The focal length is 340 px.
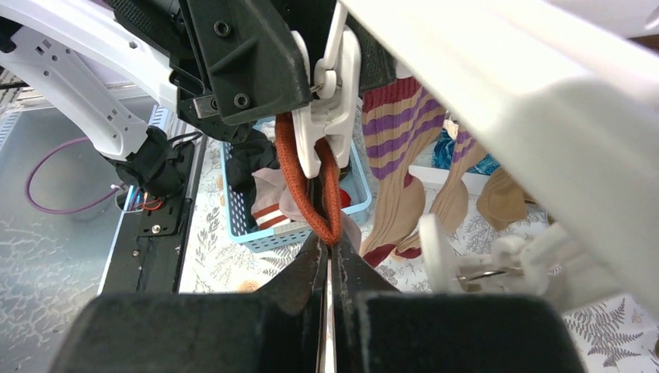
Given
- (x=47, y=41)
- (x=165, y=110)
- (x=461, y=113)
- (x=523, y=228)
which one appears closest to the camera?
(x=461, y=113)

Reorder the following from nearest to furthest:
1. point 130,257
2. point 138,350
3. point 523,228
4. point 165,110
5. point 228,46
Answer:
1. point 138,350
2. point 228,46
3. point 523,228
4. point 130,257
5. point 165,110

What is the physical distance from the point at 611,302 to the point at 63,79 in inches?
29.20

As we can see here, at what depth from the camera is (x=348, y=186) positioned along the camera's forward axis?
0.58 metres

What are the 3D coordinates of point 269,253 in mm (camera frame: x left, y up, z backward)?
(102, -102, -542)

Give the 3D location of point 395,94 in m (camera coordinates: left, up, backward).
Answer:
(-0.036, 0.054, -0.189)

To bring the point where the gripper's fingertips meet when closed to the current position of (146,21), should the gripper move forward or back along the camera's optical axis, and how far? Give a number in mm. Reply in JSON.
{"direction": "forward", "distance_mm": 61}

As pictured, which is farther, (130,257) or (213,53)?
(130,257)

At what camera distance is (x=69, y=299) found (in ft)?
1.77

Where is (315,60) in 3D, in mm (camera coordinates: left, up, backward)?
(6, 43, -111)

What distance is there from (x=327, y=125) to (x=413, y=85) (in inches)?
3.81

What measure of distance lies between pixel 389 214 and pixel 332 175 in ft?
0.63

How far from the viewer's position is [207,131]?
297 mm

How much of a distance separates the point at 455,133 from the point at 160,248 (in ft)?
1.70

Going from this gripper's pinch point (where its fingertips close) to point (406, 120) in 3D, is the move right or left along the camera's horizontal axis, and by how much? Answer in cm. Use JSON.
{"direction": "right", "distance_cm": 4.7}

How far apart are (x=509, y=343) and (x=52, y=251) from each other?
762 millimetres

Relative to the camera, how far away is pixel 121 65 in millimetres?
272

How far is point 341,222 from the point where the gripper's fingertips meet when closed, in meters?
0.02

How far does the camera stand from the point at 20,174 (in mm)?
688

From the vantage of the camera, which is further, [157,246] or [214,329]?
[157,246]

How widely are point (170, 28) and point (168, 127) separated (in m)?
0.55

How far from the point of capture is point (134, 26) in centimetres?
21.7

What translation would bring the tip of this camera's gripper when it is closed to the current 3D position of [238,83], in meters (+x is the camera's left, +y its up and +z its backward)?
(0.038, 0.062, 0.011)

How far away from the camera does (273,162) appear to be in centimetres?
55.1

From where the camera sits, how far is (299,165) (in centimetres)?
12.2

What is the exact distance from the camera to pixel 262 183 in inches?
20.22

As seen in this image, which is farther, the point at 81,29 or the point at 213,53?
the point at 81,29
